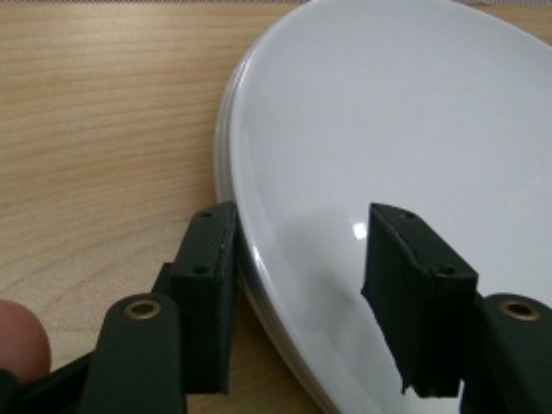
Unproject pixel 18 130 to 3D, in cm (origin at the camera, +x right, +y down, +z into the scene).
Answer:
(-7.7, -2.3, 12.8)

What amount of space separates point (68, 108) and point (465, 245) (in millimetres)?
141

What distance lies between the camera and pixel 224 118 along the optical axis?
123 mm

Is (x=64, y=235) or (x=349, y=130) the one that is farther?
(x=349, y=130)

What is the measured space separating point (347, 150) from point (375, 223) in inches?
2.37

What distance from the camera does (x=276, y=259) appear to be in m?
0.101

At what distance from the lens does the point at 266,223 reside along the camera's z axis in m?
0.107

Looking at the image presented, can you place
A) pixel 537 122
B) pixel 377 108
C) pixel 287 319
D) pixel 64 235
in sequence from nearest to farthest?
pixel 287 319
pixel 64 235
pixel 377 108
pixel 537 122

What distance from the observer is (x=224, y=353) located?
75 millimetres

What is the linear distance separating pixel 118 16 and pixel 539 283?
18.3 cm

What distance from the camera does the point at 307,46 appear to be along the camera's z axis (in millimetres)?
154

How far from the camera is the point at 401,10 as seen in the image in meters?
0.182

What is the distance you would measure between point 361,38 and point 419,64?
0.030 m

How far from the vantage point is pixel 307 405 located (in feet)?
0.383

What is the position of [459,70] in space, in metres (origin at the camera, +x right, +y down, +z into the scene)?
(0.080, -0.059, 0.191)

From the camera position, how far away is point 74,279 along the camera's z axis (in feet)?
0.368

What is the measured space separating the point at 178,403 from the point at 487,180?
16.1 centimetres

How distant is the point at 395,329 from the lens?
3.23 inches

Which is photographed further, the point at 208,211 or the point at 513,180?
the point at 513,180

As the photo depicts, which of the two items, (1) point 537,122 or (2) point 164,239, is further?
(1) point 537,122

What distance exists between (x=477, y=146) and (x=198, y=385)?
6.05 inches

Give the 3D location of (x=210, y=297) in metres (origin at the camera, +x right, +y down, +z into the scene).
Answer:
(-0.011, 0.015, 0.070)

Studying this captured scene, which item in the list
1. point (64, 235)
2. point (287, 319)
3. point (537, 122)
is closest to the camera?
point (287, 319)
